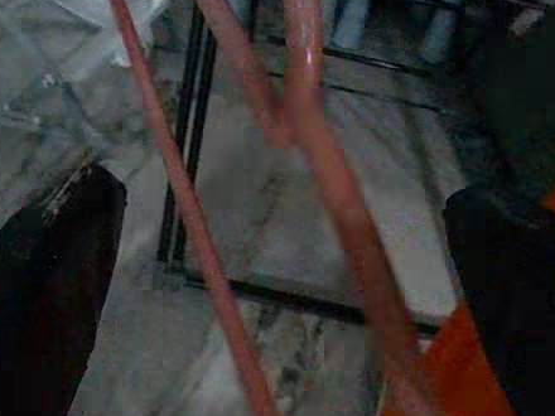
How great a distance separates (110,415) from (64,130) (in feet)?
1.87

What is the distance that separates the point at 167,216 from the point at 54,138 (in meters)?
0.40

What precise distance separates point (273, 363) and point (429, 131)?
70.8 cm

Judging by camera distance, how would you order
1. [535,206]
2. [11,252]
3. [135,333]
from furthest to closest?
[135,333] → [535,206] → [11,252]

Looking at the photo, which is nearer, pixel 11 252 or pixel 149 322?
pixel 11 252

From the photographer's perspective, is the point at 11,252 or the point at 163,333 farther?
the point at 163,333

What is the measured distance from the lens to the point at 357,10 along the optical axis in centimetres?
130.1

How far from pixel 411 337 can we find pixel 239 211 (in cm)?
88.7

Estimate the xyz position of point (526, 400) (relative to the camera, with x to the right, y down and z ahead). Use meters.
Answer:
(0.037, 0.029, 0.081)

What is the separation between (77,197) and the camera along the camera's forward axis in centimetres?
7.9

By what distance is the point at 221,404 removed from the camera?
2.518 ft

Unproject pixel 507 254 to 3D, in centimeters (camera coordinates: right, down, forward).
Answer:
(3.6, 0.7, 8.4)

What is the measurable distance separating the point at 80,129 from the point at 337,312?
559 mm

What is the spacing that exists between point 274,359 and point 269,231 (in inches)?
9.64

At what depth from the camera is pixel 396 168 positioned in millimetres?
1144

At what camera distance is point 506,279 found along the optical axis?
0.08 meters

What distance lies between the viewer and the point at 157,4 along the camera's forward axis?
102.2cm

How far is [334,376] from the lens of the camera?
2.730ft

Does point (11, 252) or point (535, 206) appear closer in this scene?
point (11, 252)

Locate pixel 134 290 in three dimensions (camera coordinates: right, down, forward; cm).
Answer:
(-23.8, 13.7, 84.2)

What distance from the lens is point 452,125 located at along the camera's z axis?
125.7 centimetres

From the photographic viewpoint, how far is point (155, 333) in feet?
2.65

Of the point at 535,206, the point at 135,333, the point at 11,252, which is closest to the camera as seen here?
the point at 11,252
